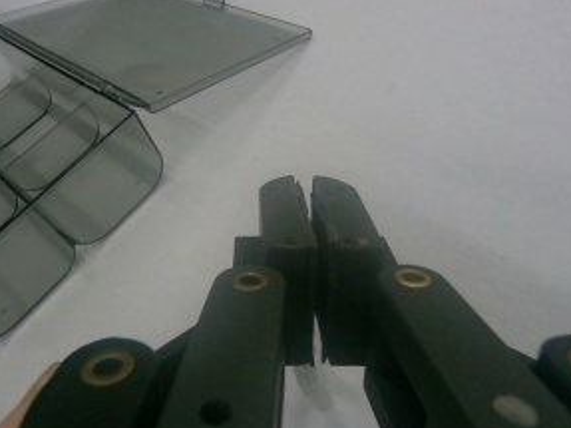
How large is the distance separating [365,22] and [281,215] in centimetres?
21.9

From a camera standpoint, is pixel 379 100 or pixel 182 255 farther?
pixel 379 100

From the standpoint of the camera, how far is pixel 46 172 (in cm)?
24.6

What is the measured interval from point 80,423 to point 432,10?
0.925 feet

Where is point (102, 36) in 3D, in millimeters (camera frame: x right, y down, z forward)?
(-138, -133, 321)

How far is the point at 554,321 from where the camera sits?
15.4 centimetres

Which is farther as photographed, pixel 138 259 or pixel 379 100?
pixel 379 100

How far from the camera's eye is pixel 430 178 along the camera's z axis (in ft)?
0.647

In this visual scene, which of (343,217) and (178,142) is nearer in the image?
(343,217)

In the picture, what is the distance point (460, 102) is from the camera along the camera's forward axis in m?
0.218

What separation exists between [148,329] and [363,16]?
0.223 metres

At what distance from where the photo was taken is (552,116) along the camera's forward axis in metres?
0.202

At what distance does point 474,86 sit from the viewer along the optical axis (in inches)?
8.75

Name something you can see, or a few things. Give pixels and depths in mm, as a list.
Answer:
- box (0, 196): 242 mm

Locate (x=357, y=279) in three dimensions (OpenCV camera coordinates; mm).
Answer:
(13, 12, 81)

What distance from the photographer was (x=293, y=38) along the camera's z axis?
26.9 centimetres

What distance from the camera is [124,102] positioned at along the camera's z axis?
0.661 ft

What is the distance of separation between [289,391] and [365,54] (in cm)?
18.9
